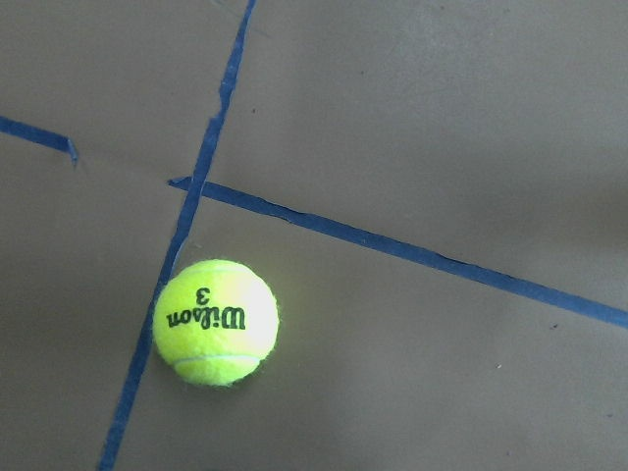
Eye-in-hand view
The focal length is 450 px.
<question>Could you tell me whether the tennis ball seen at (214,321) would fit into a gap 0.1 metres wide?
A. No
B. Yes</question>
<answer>B. Yes</answer>
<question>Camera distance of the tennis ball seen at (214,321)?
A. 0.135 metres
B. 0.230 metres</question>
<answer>B. 0.230 metres</answer>
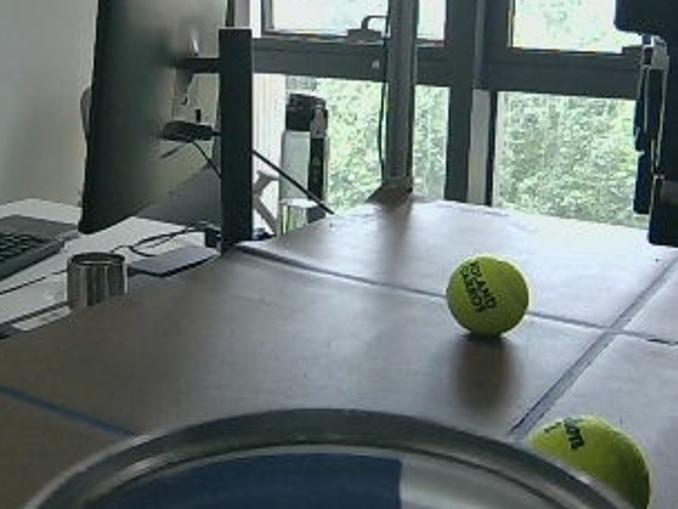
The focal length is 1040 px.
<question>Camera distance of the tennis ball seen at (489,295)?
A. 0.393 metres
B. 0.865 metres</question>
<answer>B. 0.865 metres</answer>
